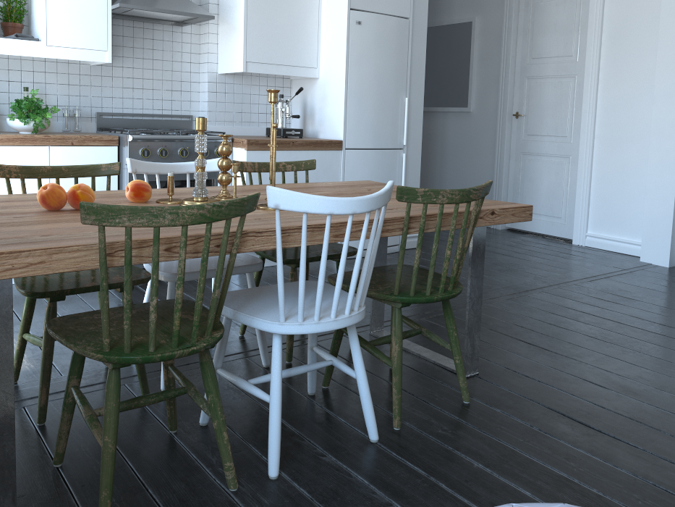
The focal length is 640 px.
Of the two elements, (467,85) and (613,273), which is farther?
(467,85)

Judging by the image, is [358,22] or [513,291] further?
[358,22]

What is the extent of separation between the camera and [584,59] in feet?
17.8

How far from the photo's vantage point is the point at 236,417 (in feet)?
7.41

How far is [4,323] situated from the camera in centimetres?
157

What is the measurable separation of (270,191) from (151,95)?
3.15m

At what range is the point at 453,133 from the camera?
666cm

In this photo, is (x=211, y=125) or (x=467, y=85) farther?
(x=467, y=85)

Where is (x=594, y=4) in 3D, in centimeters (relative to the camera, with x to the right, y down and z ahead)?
(218, -210, 519)

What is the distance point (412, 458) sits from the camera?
2.03 metres

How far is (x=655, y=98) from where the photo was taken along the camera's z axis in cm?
473

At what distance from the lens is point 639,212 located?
16.9 ft

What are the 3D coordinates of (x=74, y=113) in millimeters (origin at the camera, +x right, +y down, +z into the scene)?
(-1735, -920, 4127)

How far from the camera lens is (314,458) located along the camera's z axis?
2.02 meters

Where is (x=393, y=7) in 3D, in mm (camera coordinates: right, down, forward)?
(420, -1826, 4581)

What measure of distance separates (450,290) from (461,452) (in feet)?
1.72

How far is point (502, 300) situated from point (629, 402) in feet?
4.45

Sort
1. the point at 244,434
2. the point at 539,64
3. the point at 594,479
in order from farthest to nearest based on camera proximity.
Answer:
the point at 539,64 > the point at 244,434 > the point at 594,479

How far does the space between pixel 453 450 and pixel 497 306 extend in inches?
67.4

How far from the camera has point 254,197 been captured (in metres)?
1.67

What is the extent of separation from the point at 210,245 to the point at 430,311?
6.72 feet

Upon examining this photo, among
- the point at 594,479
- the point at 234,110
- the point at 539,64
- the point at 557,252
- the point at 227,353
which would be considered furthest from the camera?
the point at 539,64

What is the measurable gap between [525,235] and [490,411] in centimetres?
389
